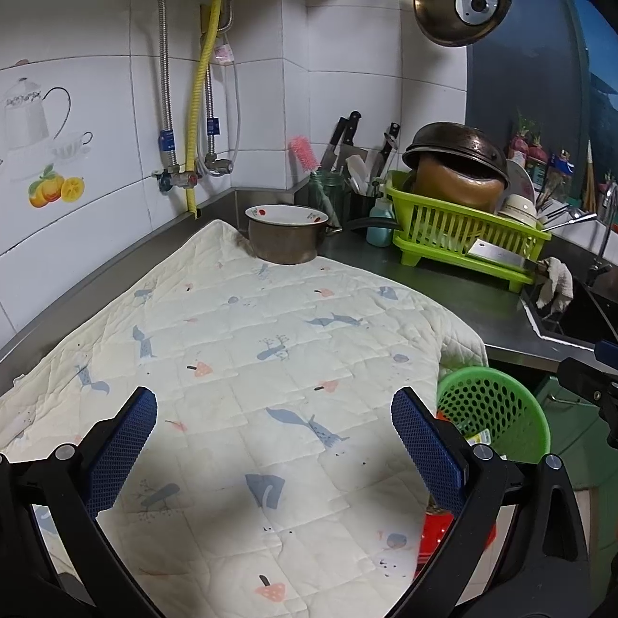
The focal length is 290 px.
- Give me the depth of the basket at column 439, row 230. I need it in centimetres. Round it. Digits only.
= 56
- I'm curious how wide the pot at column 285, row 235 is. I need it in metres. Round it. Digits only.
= 0.18
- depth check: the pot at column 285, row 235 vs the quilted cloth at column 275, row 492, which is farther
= pot
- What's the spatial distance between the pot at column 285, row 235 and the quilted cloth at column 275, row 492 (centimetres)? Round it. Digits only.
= 47
